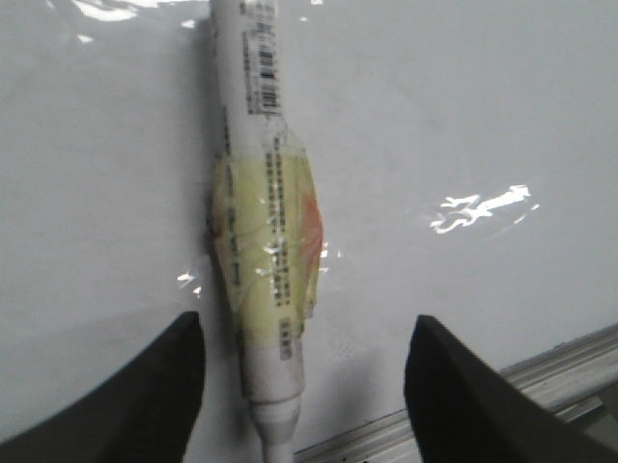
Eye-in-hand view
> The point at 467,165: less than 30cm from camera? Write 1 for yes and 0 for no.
1
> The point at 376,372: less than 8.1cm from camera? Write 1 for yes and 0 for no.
0
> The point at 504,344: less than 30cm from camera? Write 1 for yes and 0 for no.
1
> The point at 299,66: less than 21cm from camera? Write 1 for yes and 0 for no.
1
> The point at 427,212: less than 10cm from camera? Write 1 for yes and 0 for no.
0
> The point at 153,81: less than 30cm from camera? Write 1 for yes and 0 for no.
1
